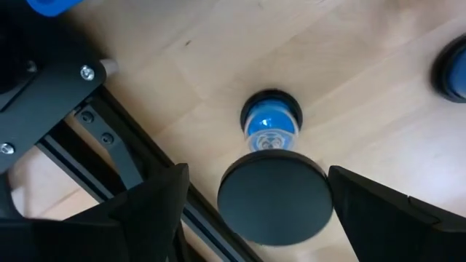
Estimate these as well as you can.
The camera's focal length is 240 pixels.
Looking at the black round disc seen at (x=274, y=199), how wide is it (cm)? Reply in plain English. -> I'd say 4 cm.
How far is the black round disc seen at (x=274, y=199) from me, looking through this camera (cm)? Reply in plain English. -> Estimated at 9 cm.
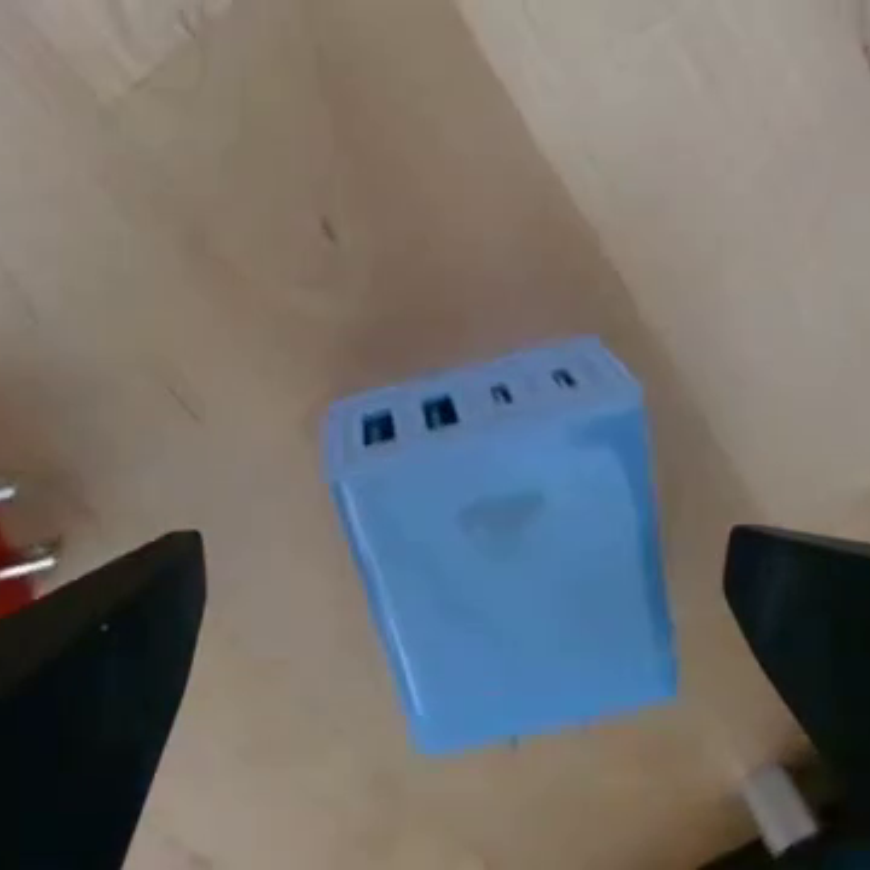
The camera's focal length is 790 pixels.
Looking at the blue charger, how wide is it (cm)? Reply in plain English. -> I'd say 4 cm.
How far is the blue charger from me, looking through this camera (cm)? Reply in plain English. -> Estimated at 10 cm.
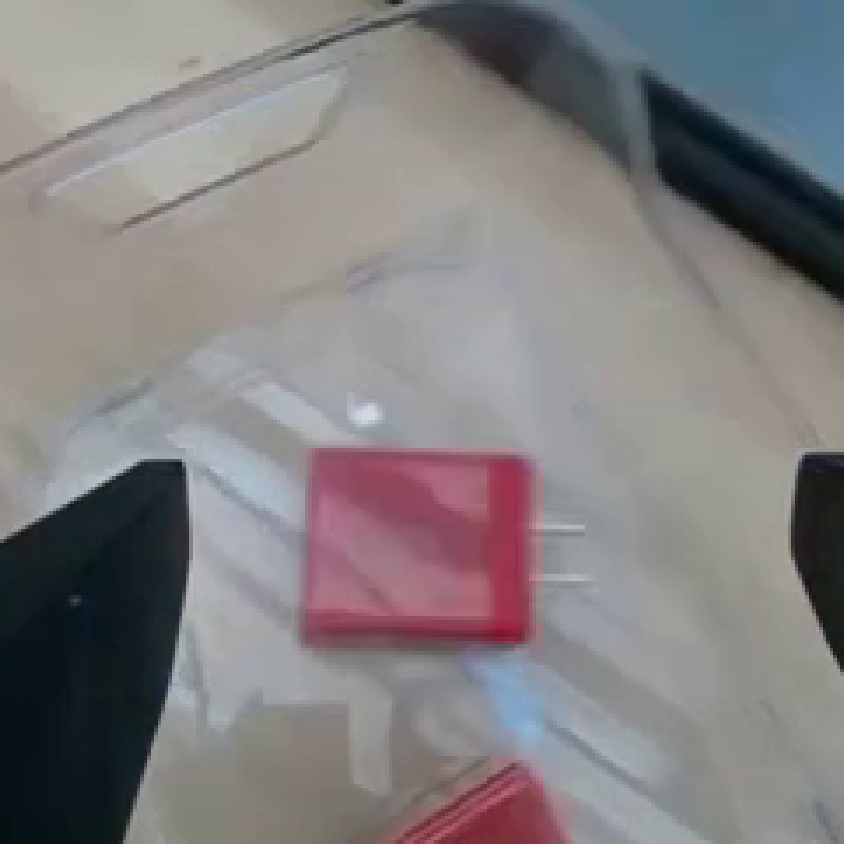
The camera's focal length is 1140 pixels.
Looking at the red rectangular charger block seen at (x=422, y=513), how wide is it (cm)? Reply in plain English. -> I'd say 5 cm.
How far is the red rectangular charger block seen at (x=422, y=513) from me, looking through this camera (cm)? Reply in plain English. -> Estimated at 28 cm.
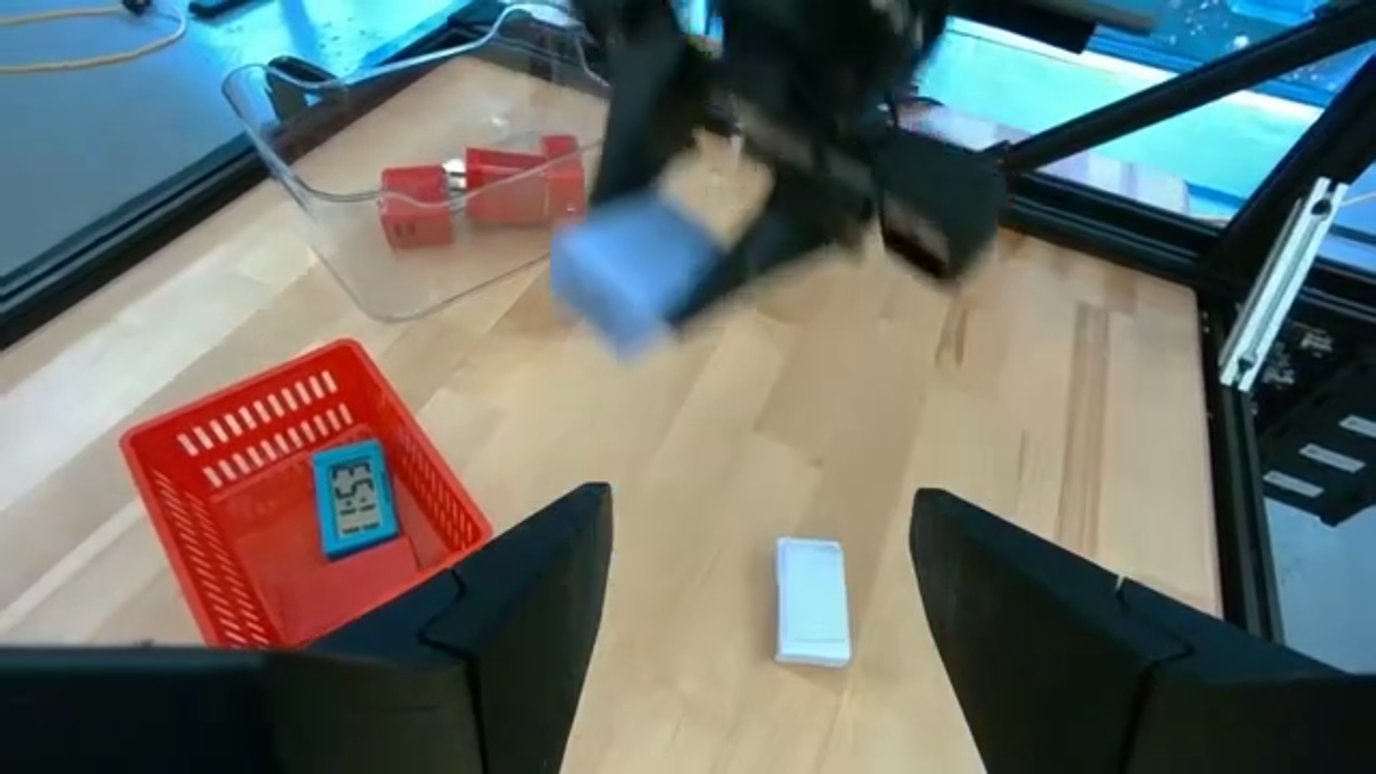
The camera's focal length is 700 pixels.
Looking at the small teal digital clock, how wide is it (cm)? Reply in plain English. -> I'd say 4 cm.
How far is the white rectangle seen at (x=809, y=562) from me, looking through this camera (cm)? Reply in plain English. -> Estimated at 37 cm.
